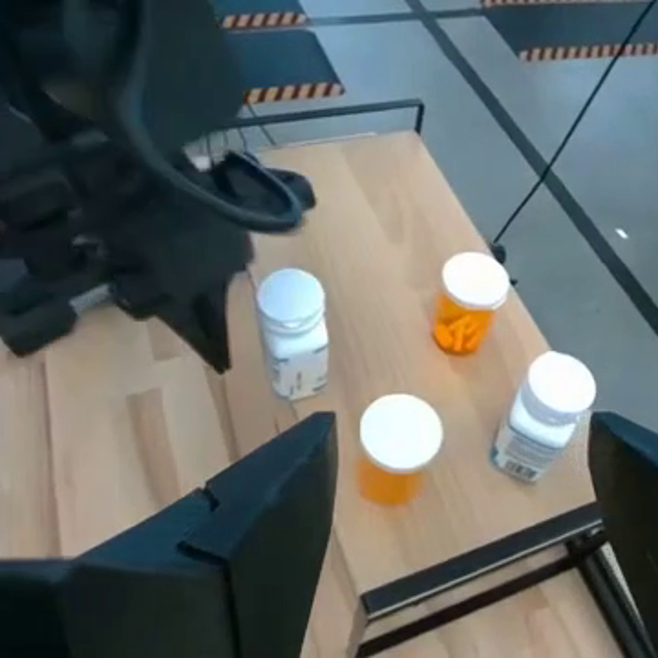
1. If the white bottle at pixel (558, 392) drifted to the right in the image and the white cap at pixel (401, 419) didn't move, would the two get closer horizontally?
no
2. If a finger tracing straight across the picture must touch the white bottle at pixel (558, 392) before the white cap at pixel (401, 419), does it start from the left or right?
right
